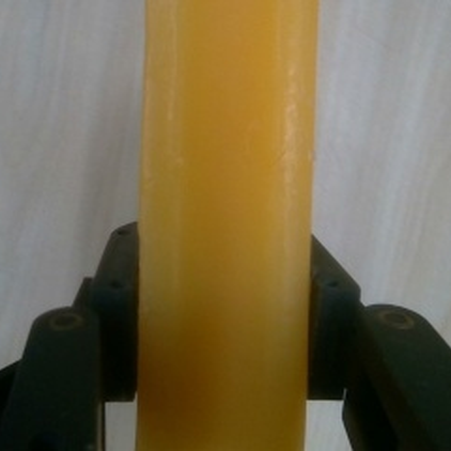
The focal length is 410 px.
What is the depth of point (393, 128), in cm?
16.7
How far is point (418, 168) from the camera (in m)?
0.168
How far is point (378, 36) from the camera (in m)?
0.164
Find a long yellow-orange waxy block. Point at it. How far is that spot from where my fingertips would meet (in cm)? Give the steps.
Where the fingertips would meet: pixel (202, 249), depth ≈ 11.2 cm
Long yellow-orange waxy block: pixel (230, 47), depth ≈ 6.7 cm
Forward = object depth - fingertip depth = 6.7 - 11.2 = -4.5 cm
Right of the fingertips ≈ 0.1 cm
Down from the fingertips ≈ -3.6 cm
Straight-line distance = sqrt(forward^2 + right^2 + down^2) = sqrt((-4.5)^2 + 0.1^2 + (-3.6)^2) = 5.8 cm
